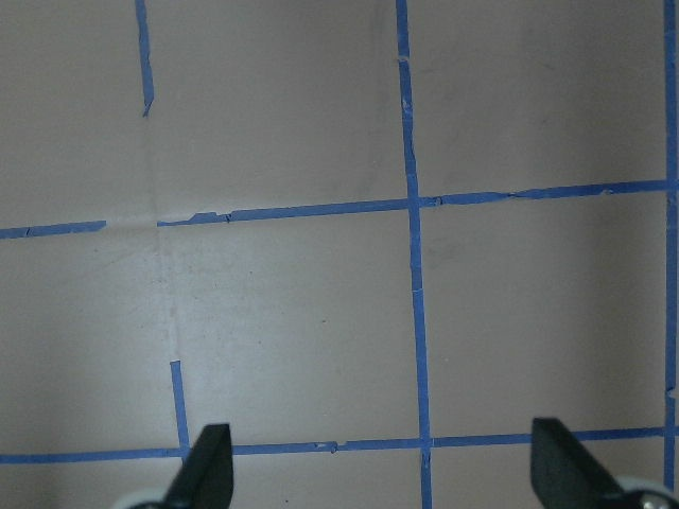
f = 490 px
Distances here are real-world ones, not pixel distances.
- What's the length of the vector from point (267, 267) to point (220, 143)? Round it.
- They're about 0.13 m apart.
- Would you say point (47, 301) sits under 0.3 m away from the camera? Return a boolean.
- False
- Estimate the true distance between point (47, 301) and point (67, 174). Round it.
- Just about 0.13 m.
